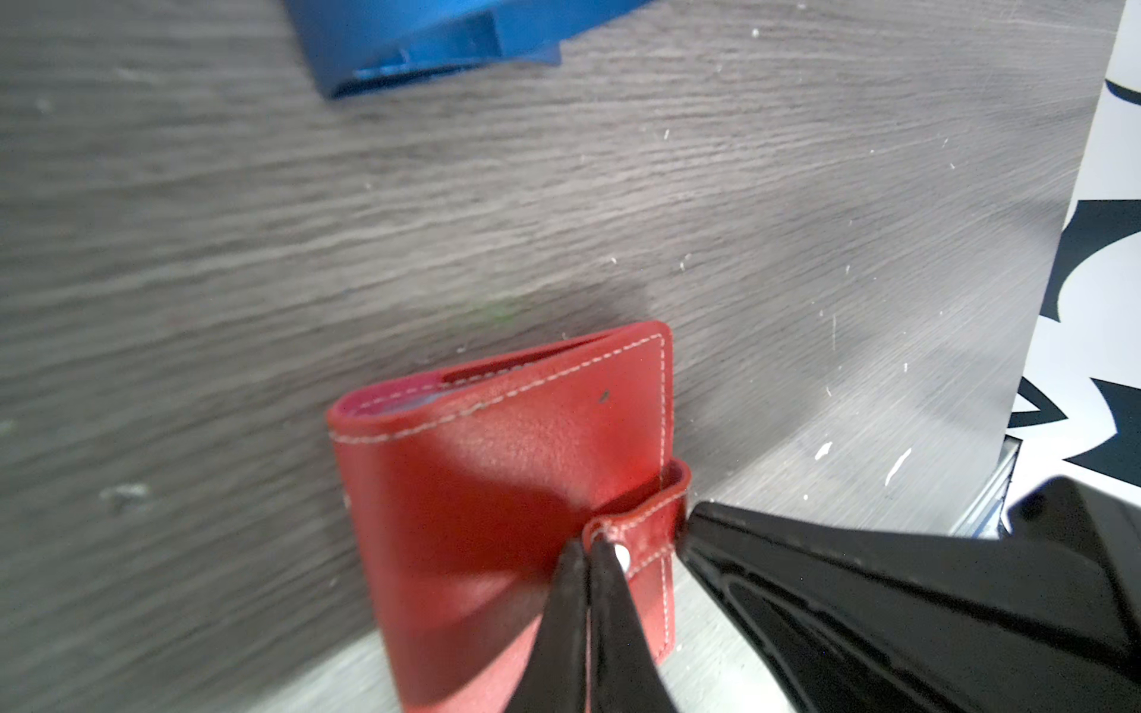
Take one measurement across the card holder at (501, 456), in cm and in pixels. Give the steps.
Actual size ≈ 7.0 cm
Edges: (363, 565), (685, 490)
Size in the image = √((685 − 363)² + (565 − 490)²) = 331 px
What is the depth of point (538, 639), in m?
0.066
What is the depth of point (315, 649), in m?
0.080
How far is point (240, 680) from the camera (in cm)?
7.4
